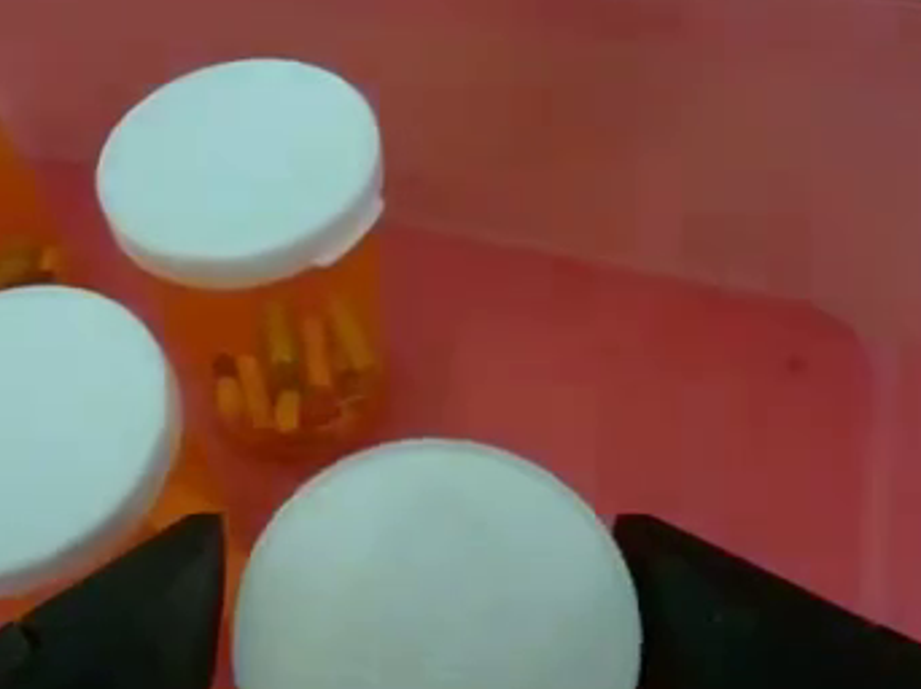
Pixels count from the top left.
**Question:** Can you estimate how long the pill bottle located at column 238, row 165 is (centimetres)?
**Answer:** 7.2 cm

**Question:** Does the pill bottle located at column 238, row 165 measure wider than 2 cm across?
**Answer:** Yes

